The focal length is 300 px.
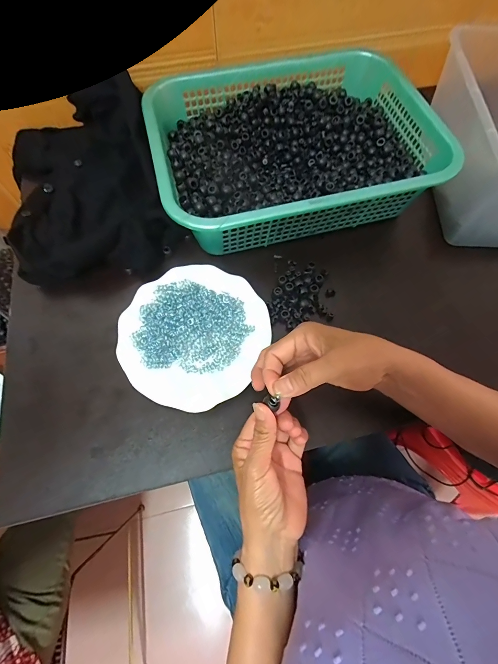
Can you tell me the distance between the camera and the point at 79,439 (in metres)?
0.34

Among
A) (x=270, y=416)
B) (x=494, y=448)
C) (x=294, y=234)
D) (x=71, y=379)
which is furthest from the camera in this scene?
(x=294, y=234)

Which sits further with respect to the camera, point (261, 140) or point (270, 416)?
point (261, 140)

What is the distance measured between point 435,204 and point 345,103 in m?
0.21

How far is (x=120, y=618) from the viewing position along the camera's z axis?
2.504ft

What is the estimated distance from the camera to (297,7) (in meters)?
0.47

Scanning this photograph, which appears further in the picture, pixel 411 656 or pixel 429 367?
pixel 429 367

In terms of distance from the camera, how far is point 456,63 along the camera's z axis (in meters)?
0.40

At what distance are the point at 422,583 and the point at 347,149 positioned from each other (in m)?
0.52

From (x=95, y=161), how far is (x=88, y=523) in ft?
2.88

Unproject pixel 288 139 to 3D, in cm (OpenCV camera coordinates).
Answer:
(6.3, -30.7, 48.0)

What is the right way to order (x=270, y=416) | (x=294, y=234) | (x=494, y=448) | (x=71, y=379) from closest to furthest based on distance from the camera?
1. (x=270, y=416)
2. (x=494, y=448)
3. (x=71, y=379)
4. (x=294, y=234)

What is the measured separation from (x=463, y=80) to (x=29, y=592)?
102.0cm

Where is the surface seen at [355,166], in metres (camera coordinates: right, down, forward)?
(0.161, -0.249, 0.451)

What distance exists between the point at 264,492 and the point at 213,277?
266 mm

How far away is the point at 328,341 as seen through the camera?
0.28 m

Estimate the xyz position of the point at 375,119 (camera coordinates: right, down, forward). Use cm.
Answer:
(19.1, -32.1, 45.4)

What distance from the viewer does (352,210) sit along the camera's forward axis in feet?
1.35

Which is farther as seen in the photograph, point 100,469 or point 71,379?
point 71,379

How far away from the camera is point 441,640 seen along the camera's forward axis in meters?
0.16

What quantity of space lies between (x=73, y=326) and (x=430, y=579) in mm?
437

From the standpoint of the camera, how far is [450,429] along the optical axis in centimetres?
31.2

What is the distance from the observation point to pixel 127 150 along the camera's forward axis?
426 millimetres
